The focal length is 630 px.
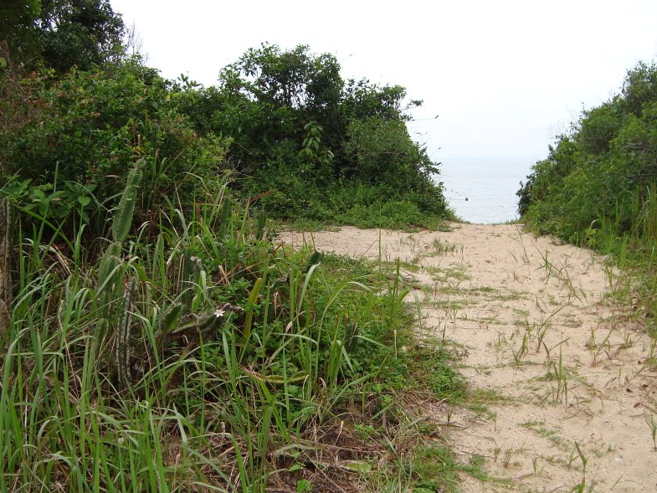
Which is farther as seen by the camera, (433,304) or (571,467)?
(433,304)

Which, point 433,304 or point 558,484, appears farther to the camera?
point 433,304

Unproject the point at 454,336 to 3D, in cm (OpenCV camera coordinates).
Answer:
(91, 64, 450)

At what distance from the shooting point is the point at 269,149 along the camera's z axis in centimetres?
1027

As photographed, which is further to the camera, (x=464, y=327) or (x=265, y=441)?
(x=464, y=327)

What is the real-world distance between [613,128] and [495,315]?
624 cm

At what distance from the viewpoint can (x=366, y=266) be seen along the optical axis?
18.5ft

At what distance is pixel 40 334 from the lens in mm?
3007

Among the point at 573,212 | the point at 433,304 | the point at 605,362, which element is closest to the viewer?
the point at 605,362

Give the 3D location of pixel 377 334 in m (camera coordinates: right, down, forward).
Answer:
(0.31, 0.56, 3.99)

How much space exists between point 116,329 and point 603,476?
2.38 m

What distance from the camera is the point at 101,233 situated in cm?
429

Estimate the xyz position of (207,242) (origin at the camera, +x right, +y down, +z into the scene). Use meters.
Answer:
(-0.79, -0.03, 4.13)

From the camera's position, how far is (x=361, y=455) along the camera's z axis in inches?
123

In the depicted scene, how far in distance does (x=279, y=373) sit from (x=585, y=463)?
1588 mm

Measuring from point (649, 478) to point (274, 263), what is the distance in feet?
7.82

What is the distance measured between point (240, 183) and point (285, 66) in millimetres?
2351

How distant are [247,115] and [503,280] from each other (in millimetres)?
5533

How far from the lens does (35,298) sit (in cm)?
367

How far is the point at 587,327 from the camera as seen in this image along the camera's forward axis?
15.0ft

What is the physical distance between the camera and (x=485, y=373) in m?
3.95

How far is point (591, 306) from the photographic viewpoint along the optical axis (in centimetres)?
495

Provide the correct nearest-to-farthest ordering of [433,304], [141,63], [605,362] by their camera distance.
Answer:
[605,362]
[433,304]
[141,63]
